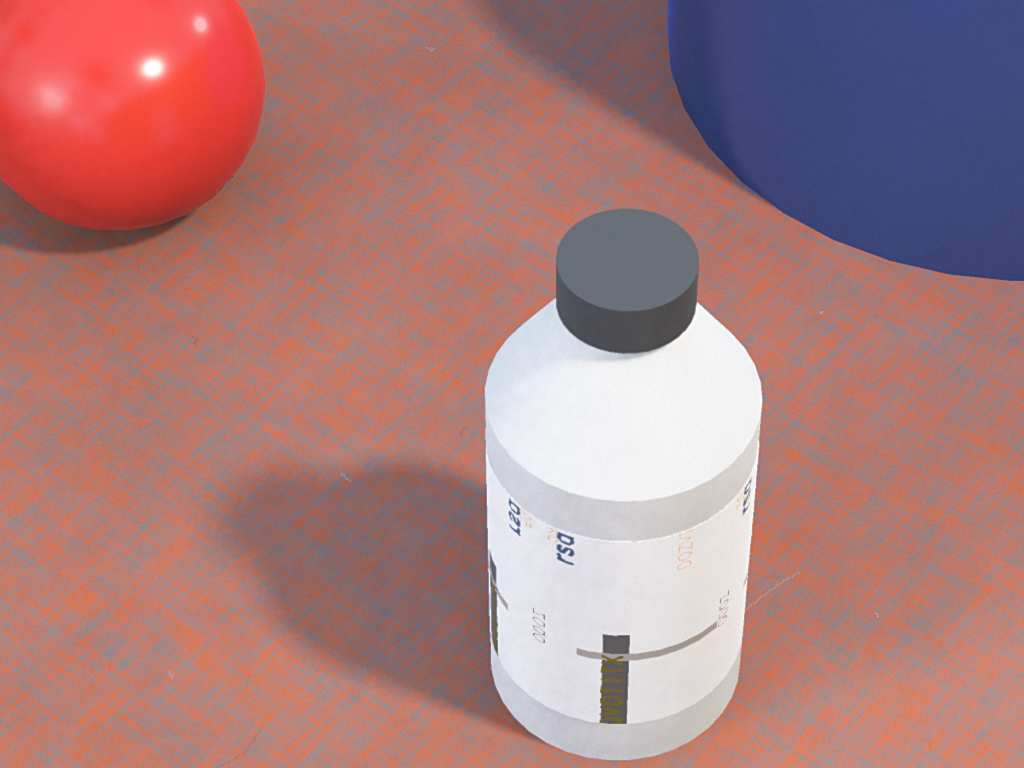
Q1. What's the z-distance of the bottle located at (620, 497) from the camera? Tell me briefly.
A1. Close to 0.622 metres.

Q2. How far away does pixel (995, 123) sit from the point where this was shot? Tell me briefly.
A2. It's 0.755 metres away.

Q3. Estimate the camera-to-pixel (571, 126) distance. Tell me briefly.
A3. 0.841 metres, roughly.

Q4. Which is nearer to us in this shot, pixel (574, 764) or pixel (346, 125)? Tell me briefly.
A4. Pixel (574, 764) is in front.

